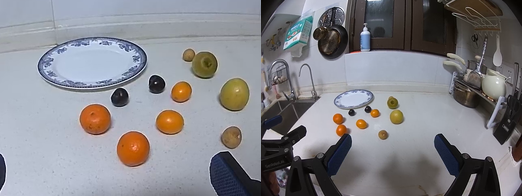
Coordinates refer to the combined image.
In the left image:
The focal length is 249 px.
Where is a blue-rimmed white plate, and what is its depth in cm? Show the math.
Position in the image: (134, 61)
Opposite edges: (37, 67), (147, 61)
Span in pixels = sqrt((147 - 37)**2 + (67 - 61)**2) = 110 px
Physical span ~ 21.4 cm
Depth = focal length * physical span / span in pixels = 249 * 21.4 / 110 = 48.4 cm
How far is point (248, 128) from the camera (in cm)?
31.9
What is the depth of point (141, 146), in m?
0.268
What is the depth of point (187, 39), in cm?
60.0
